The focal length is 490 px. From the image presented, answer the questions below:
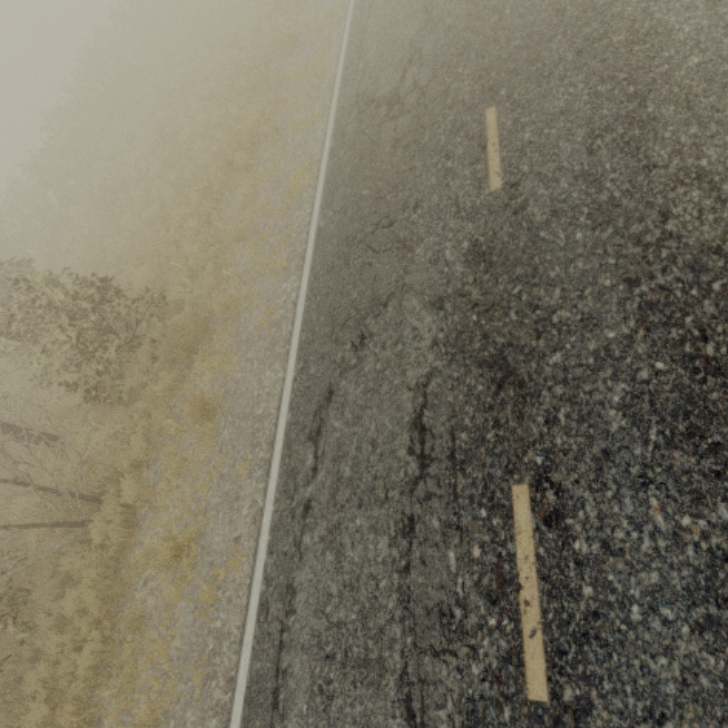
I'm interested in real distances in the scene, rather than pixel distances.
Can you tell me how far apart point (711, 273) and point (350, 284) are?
4900 mm

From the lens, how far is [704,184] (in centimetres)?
500

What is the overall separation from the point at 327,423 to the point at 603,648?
4.09 m

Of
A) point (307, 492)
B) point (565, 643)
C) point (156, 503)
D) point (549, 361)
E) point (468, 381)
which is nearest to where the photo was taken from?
point (565, 643)

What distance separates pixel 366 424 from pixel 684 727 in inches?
163

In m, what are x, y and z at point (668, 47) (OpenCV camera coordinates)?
(4.06, -4.23, 5.94)

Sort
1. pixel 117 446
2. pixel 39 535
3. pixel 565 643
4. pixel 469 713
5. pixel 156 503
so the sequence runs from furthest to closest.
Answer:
pixel 39 535 > pixel 117 446 > pixel 156 503 > pixel 469 713 > pixel 565 643

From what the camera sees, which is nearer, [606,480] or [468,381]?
[606,480]

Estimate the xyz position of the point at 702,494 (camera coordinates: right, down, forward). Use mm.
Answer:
(2884, 1103, 4036)

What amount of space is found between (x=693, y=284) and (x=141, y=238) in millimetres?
13059

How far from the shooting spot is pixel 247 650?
6.39 m

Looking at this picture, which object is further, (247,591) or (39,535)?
(39,535)

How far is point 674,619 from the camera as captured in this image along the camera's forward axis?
12.7 ft

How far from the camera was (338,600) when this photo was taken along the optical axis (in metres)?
5.80

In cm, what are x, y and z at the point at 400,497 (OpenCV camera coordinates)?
(44, 151, 578)

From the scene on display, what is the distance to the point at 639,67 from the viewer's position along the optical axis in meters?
6.08

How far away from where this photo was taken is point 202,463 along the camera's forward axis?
8.58 meters

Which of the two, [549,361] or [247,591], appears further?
[247,591]

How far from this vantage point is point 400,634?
5190 mm

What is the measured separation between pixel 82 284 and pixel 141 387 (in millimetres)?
2344

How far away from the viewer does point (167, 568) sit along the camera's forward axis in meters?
7.98

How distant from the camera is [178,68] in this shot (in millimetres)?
17596

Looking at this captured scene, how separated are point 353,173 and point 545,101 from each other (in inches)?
143
